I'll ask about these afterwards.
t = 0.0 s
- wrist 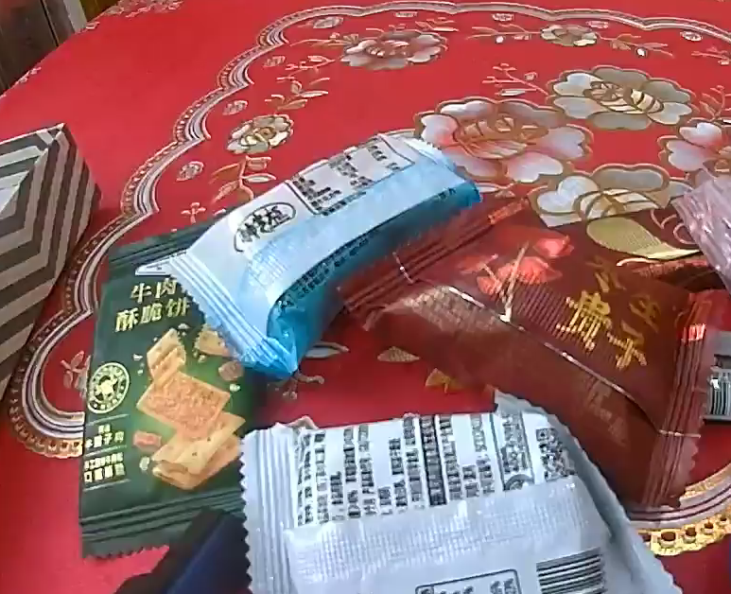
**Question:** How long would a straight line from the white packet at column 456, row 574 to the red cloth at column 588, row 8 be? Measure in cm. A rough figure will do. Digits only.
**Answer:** 29

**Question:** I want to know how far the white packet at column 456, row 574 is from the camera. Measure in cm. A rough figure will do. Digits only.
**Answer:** 9

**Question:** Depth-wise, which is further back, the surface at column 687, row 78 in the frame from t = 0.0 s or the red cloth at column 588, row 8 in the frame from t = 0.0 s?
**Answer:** red cloth at column 588, row 8 in the frame from t = 0.0 s

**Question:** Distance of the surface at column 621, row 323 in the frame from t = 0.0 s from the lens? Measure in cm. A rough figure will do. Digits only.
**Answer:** 10

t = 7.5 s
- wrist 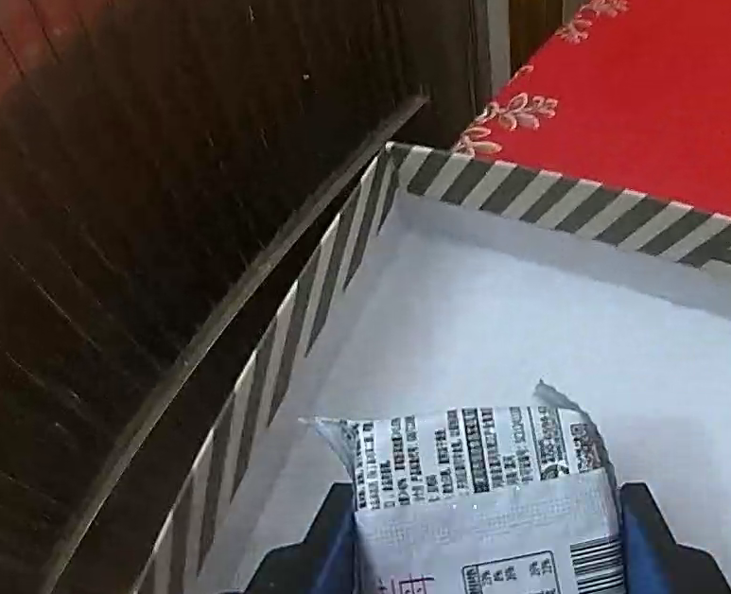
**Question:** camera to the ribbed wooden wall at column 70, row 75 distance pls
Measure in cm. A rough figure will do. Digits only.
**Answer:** 28

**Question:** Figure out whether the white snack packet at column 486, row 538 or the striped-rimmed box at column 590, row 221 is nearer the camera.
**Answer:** white snack packet

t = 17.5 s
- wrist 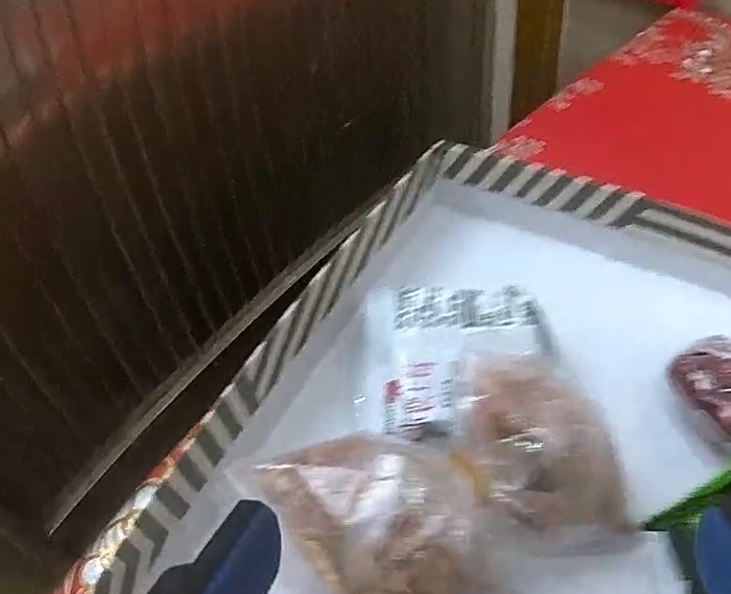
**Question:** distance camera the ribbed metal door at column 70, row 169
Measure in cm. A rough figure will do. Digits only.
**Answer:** 34

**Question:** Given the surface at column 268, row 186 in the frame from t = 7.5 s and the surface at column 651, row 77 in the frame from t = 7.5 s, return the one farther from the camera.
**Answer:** surface at column 268, row 186 in the frame from t = 7.5 s

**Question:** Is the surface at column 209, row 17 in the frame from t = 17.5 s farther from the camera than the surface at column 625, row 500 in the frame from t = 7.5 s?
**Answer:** yes

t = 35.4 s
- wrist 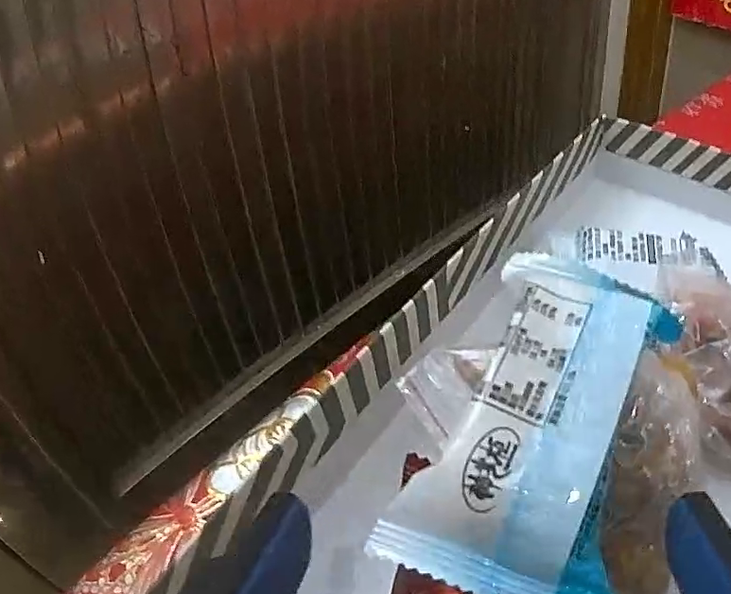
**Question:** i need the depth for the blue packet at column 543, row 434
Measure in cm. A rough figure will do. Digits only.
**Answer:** 10

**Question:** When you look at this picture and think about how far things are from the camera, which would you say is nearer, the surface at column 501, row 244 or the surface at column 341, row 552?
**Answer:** surface at column 341, row 552

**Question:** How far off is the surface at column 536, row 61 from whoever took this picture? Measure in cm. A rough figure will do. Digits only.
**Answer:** 58

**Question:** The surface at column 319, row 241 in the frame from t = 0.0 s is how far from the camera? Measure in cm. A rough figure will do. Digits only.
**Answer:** 13

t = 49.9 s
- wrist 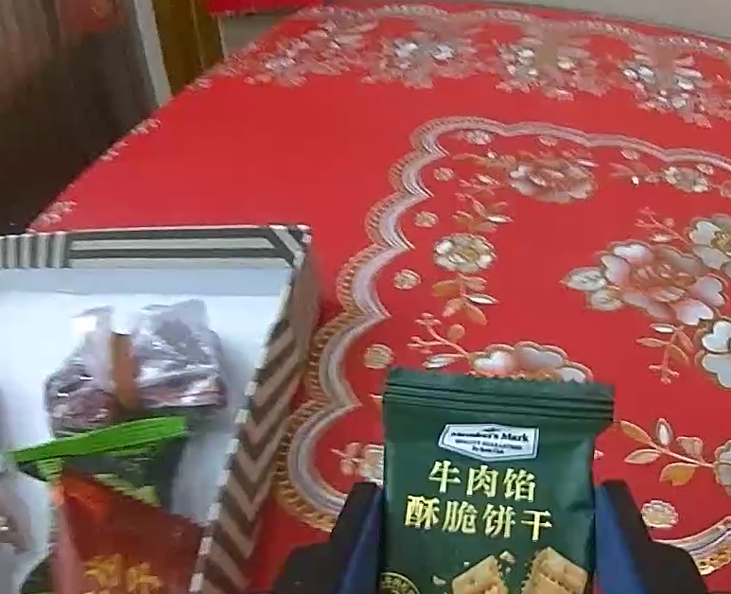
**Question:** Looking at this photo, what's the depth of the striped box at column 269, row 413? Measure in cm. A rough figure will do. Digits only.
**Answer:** 18

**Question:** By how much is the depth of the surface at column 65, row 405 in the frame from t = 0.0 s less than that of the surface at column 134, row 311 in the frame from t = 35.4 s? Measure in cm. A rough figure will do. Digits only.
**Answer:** 23

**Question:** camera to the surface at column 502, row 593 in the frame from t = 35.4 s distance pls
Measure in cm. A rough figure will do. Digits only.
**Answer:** 9

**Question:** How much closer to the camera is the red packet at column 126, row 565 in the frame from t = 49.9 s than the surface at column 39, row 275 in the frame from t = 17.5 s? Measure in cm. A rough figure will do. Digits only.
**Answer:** 22

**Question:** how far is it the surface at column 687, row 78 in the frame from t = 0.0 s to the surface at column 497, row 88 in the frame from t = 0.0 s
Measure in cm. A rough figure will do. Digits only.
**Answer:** 9

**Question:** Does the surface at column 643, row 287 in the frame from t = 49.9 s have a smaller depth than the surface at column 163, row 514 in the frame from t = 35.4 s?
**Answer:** no

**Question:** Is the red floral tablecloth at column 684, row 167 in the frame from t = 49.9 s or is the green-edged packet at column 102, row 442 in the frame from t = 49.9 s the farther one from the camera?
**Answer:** red floral tablecloth

